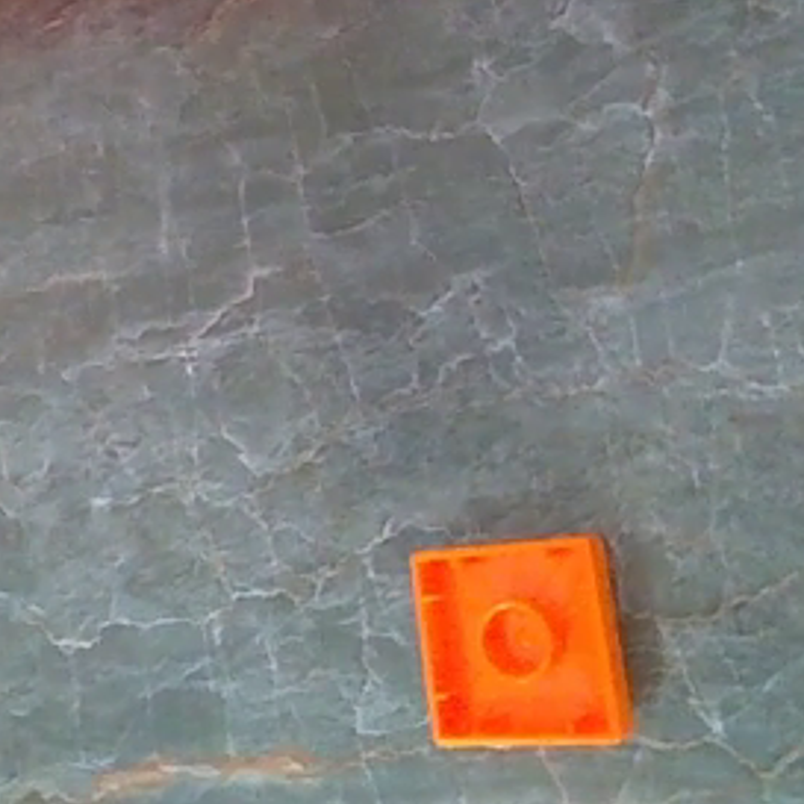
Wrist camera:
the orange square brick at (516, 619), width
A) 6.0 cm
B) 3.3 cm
B)
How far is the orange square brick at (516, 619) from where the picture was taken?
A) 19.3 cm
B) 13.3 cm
A)
